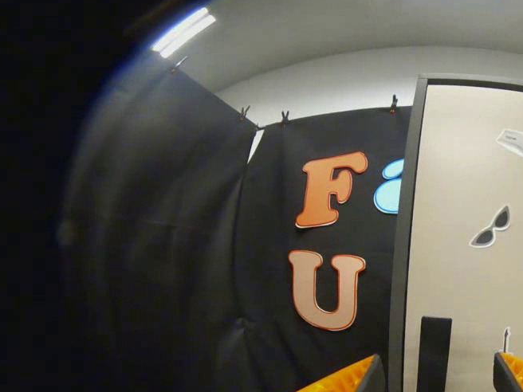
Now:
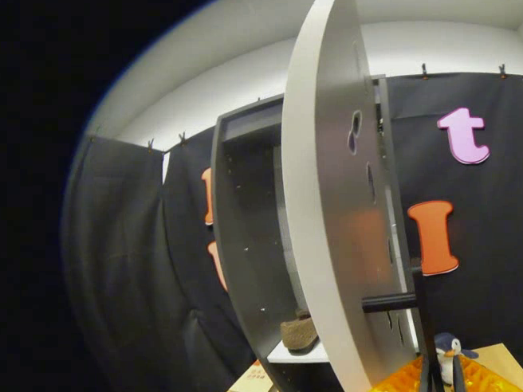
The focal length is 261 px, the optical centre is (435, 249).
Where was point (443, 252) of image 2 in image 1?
out of view
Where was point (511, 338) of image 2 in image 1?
out of view
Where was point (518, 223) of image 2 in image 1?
out of view
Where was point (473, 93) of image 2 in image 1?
out of view
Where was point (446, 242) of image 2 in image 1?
out of view
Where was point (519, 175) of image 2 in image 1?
out of view
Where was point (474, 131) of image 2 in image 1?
out of view
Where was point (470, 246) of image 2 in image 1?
out of view
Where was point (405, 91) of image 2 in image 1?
out of view
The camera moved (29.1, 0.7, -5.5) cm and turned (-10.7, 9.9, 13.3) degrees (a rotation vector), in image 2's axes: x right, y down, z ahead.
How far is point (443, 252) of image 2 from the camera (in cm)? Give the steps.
Match in image 1: out of view, so can't triangulate
Depth ≈ 91.5 cm
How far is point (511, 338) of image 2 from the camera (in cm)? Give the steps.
Match in image 1: out of view, so can't triangulate
Depth ≈ 97.7 cm
